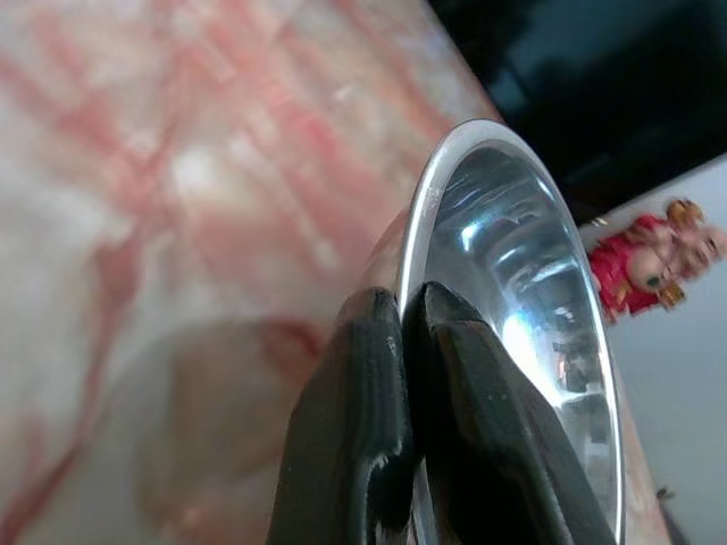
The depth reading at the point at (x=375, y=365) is 2.6 in.
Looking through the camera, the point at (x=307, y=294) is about 7.8 in away.
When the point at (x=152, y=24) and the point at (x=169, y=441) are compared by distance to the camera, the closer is the point at (x=169, y=441).
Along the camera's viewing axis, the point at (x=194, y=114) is 7.7 in out.
